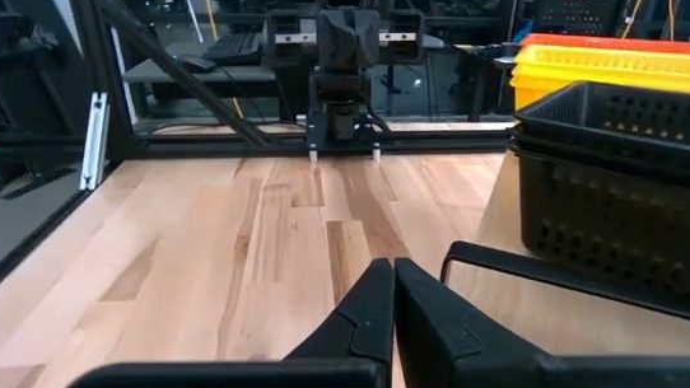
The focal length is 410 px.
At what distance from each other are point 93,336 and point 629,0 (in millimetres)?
2880

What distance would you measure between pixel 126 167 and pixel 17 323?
14.11 inches

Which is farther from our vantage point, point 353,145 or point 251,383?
point 353,145

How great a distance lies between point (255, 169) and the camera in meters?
0.666

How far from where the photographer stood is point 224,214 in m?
0.533

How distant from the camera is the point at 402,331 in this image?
8.7cm

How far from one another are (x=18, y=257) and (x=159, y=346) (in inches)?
9.26

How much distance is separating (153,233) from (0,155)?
1.395 ft

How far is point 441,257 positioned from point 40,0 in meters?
3.326

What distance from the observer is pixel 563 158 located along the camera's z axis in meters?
0.159

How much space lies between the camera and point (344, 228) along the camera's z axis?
505mm

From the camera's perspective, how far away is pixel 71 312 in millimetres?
371

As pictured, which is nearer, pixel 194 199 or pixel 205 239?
pixel 205 239

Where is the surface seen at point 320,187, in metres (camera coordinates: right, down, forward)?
(-0.035, -0.009, 0.604)

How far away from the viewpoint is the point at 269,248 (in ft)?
1.523

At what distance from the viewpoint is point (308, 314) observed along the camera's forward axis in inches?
14.54

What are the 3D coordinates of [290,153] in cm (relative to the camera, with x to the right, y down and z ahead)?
(-9.3, -7.0, 72.2)

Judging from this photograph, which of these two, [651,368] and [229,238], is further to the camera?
[229,238]

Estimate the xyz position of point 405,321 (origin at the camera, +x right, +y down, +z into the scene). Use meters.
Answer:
(0.013, 0.027, 0.085)

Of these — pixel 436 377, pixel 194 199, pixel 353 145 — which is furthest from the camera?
pixel 353 145

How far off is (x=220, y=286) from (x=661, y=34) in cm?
443.7

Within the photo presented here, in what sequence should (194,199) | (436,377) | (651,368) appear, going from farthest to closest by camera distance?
(194,199) → (436,377) → (651,368)

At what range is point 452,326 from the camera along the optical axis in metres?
0.067
